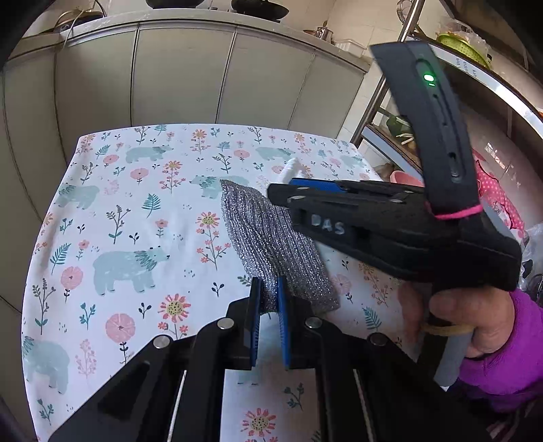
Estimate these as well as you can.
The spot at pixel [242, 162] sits 0.257 m from the camera.
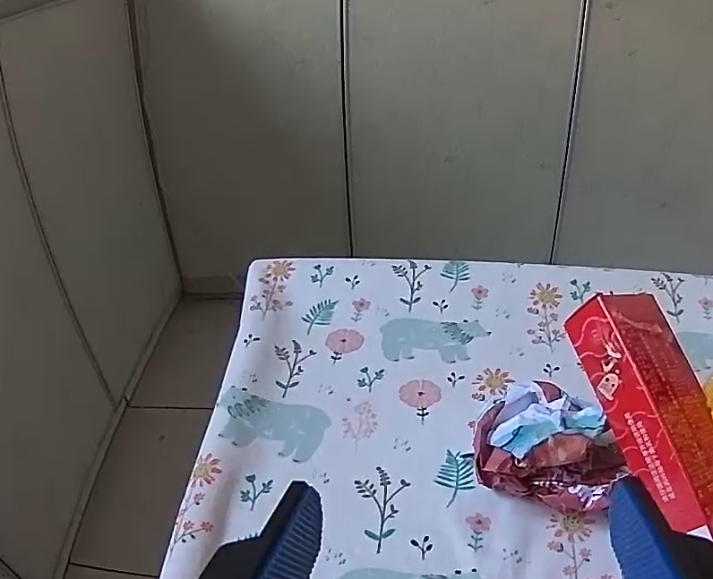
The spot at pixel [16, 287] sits 0.615 m from the camera.
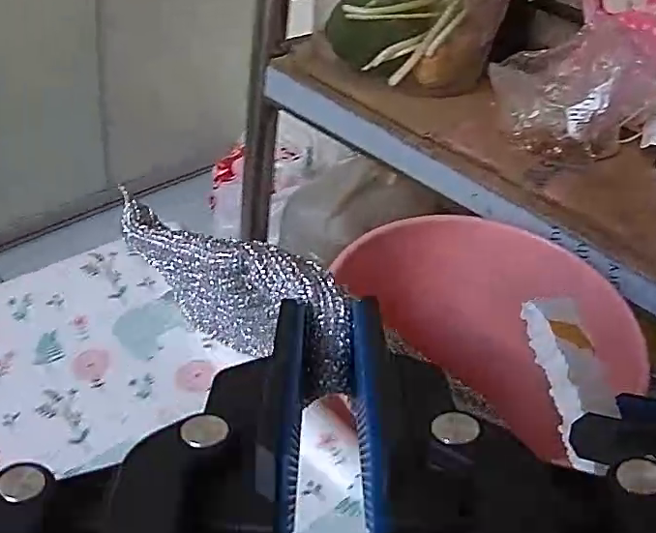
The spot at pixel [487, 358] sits 0.513 m from the camera.
